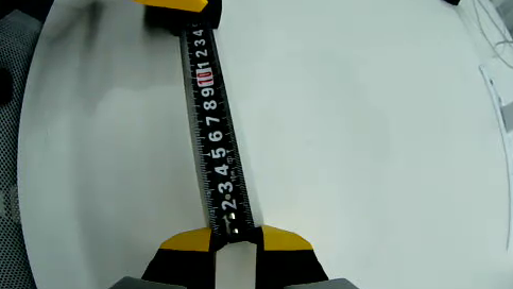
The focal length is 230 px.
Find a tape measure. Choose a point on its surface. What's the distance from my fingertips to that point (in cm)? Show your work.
Where the fingertips would meet: at (242, 219), depth ≈ 12.5 cm
Tape measure: at (216, 150), depth ≈ 12.0 cm
Forward = object depth - fingertip depth = 12.0 - 12.5 = -0.5 cm
Right of the fingertips ≈ -1.5 cm
Down from the fingertips ≈ -4.4 cm
Straight-line distance = √(forward² + right² + down²) = √((-0.5)² + (-1.5)² + (-4.4)²) = 4.7 cm
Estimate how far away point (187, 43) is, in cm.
14.6
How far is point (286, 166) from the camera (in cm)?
13.7
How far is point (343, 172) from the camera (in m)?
0.14
